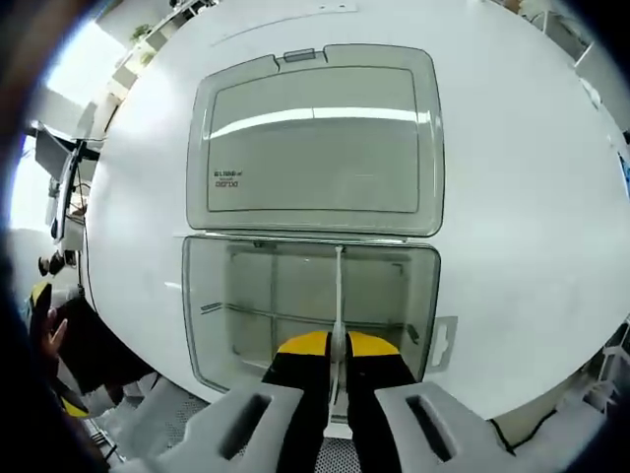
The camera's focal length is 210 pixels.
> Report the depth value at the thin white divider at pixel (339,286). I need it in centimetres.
approximately 14.5 centimetres
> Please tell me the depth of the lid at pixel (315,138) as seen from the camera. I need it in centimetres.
approximately 11.0 centimetres
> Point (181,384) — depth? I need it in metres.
approximately 0.163 metres
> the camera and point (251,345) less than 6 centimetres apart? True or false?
false
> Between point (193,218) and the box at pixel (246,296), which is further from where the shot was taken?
the box at pixel (246,296)
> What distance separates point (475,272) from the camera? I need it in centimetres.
approximately 13.4 centimetres
